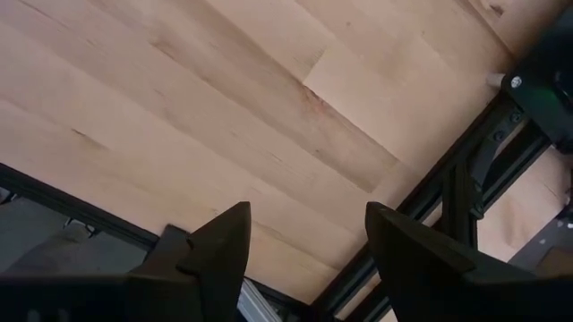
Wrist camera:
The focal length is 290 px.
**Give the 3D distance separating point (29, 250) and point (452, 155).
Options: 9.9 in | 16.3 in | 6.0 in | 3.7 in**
16.3 in

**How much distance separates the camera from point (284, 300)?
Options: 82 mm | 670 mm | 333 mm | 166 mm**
333 mm

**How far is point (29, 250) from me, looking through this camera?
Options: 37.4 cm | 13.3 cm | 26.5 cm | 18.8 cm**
26.5 cm

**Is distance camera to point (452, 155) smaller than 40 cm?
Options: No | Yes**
Yes

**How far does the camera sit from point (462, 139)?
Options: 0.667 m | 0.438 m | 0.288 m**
0.288 m

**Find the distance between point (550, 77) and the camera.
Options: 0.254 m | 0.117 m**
0.254 m

